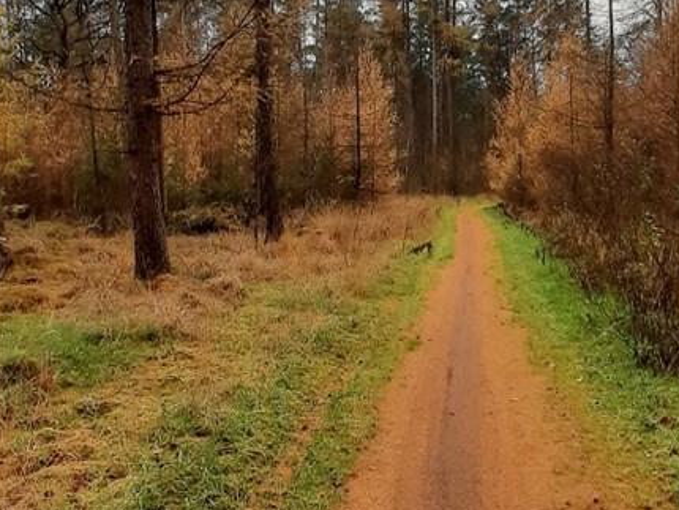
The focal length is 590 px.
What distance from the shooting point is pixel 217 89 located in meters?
7.97

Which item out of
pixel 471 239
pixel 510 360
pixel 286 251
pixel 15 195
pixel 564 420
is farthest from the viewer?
pixel 15 195

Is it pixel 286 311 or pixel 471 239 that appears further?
pixel 471 239

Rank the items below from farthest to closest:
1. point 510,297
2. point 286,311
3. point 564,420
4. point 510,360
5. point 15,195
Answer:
point 15,195, point 510,297, point 286,311, point 510,360, point 564,420

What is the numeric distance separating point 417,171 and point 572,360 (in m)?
31.8

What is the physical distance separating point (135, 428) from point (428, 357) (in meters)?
3.35

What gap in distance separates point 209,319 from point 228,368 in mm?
1442

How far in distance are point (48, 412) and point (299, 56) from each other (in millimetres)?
20303

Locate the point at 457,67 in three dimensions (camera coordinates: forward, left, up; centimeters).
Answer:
(3506, -704, 1104)

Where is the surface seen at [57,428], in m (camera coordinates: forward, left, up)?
(4.18, 1.97, -1.23)

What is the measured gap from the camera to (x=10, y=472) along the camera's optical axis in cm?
359

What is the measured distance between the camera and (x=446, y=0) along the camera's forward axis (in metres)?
32.1

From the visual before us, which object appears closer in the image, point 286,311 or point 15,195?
point 286,311

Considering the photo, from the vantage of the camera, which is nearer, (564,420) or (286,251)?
(564,420)

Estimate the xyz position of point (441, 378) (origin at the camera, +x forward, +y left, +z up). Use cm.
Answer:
(584, -104, -125)

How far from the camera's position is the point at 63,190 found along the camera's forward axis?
2016cm

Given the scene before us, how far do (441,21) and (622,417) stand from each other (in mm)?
30239

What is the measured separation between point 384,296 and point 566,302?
2.70 meters

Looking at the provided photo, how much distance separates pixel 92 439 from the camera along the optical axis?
4.02 m

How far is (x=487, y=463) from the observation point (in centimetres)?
412

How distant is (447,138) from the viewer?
133ft

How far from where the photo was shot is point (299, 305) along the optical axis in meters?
7.81

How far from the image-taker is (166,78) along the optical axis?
826 centimetres
